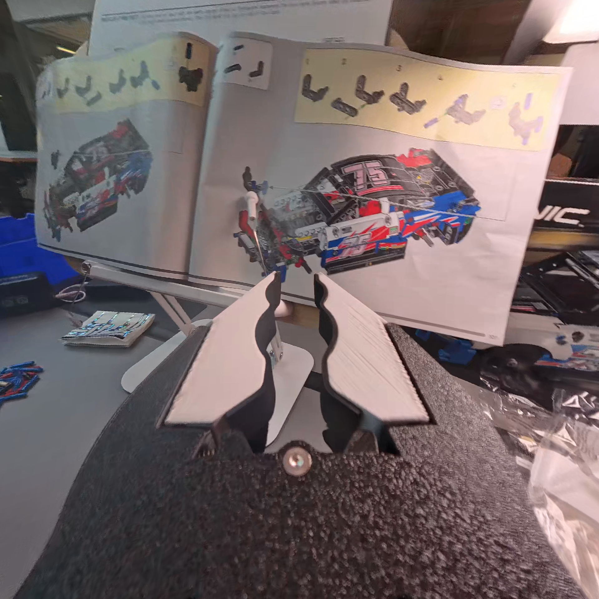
(1) dist the small sticker sheet at (108, 329) to pixel (356, 314), in mm?
Solution: ~448 mm
(2) dist pixel (116, 70) to pixel (291, 343), in mm?
Solution: ~365 mm
(3) dist pixel (368, 255) to pixel (318, 177), in mm?
Solution: ~67 mm
(4) dist pixel (289, 233) to pixel (338, 407), in mm?
Solution: ~144 mm
